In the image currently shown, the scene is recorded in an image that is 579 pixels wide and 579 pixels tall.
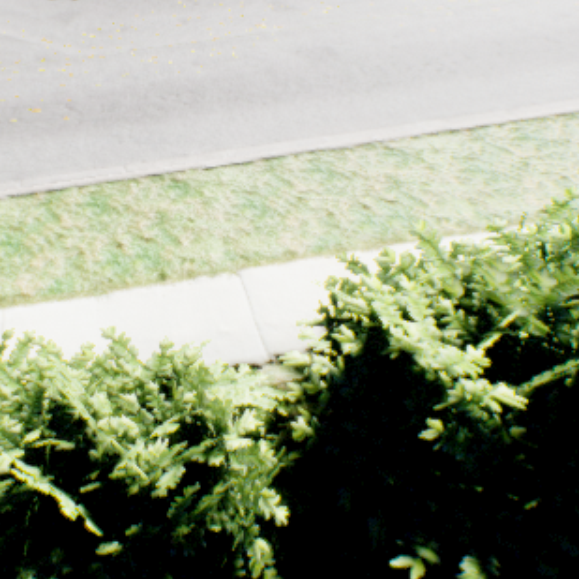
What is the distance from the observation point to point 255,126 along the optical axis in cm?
819

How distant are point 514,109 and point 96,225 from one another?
5926 mm

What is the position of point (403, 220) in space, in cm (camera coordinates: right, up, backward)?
(113, 77, -653)

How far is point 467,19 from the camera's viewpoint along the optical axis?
11.3 metres

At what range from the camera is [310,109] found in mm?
8582

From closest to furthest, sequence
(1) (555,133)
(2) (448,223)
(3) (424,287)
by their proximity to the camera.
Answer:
(3) (424,287) < (2) (448,223) < (1) (555,133)

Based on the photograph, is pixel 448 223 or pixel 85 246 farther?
pixel 448 223

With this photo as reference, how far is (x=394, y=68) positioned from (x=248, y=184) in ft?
13.7

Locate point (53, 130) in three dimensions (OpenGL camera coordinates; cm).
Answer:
(-340, 231, -799)

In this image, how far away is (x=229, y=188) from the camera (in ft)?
22.5

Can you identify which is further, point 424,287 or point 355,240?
point 355,240

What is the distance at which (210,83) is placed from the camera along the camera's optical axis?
362 inches

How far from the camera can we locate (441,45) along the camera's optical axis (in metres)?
10.3

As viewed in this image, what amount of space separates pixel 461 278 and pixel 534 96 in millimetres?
5875

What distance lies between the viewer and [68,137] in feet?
25.7

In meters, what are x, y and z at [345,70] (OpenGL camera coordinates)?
(0.86, 3.56, -9.60)

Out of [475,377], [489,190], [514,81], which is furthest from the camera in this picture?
[514,81]

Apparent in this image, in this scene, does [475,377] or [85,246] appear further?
[85,246]

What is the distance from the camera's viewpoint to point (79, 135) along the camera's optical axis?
7892 mm

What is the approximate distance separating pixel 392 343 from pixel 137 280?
274 centimetres

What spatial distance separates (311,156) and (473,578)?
5001 mm

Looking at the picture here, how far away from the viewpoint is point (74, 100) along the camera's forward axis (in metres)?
8.70

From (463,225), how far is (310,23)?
658 cm
